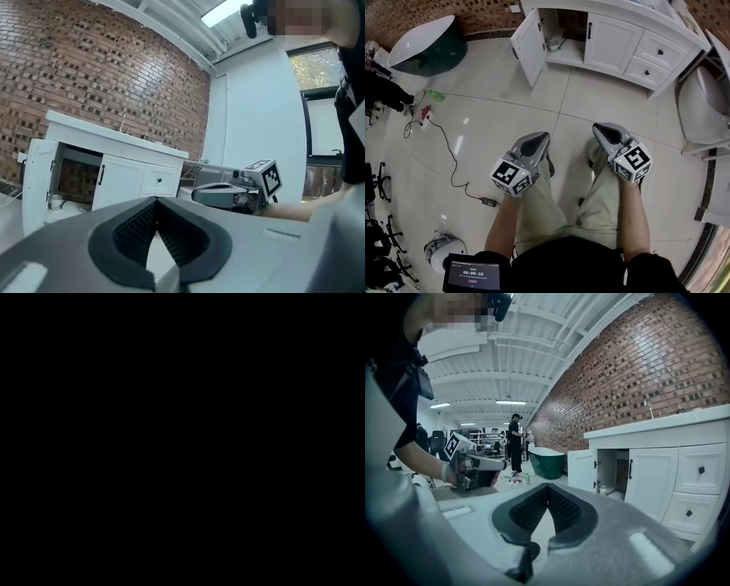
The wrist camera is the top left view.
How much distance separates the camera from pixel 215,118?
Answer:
1.97 m
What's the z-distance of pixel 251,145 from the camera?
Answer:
1.49 m
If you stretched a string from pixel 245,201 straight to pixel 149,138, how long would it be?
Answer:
1.22 m
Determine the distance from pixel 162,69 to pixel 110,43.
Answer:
0.74 m
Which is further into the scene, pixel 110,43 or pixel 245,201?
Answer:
pixel 110,43
